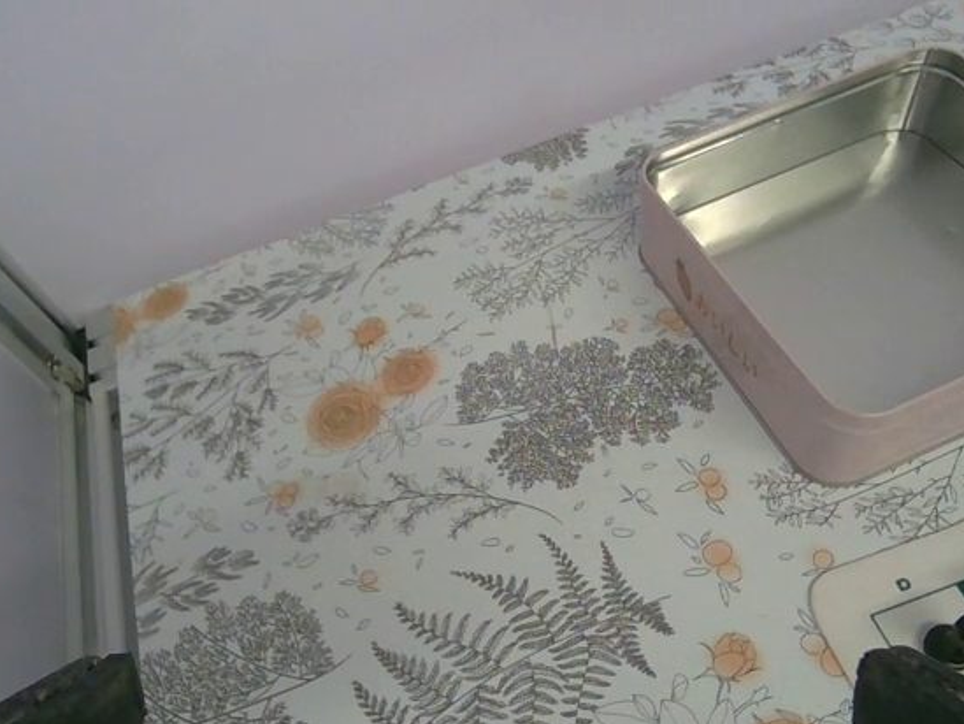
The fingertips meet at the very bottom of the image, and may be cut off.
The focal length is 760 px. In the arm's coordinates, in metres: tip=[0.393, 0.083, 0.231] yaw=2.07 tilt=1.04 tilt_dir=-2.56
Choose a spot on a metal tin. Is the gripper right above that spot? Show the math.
Metal tin: pixel (912, 255)
Going straight down, the gripper lands: below the picture
Offset right in the picture ≈ 0.190 m
Offset up in the picture ≈ 0.268 m
Picture right, in the arm's axes = (cos(yaw), sin(yaw)) = (cos(2.07), sin(2.07)) = (-0.479, 0.878)
Picture up, in the arm's axes = (-sin(yaw), cos(yaw)) = (-0.878, -0.479)
Move = offset right × picture right + offset up × picture up = 0.190 × (-0.479, 0.878) + 0.268 × (-0.878, -0.479) = (-0.326, 0.038) m
New position = tip + move = (0.393, 0.083) + (-0.326, 0.038) = (0.067, 0.121) m
Distance to move = √((-0.326)² + 0.038²) = 0.328 m
Lined up (within 0.02 m)? 0.328 ≥ 0.02, so no
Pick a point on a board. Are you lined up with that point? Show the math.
Board: pixel (938, 579)
Going straight down, the gripper lands: below the picture
Offset right in the picture ≈ 0.147 m
Offset up in the picture ≈ 0.093 m
Picture right, in the arm's axes = (cos(yaw), sin(yaw)) = (cos(2.07), sin(2.07)) = (-0.479, 0.878)
Picture up, in the arm's axes = (-sin(yaw), cos(yaw)) = (-0.878, -0.479)
Move = offset right × picture right + offset up × picture up = 0.147 × (-0.479, 0.878) + 0.093 × (-0.878, -0.479) = (-0.152, 0.085) m
New position = tip + move = (0.393, 0.083) + (-0.152, 0.085) = (0.241, 0.168) m
Distance to move = √((-0.152)² + 0.085²) = 0.174 m
Lined up (within 0.02 m)? 0.174 ≥ 0.02, so no
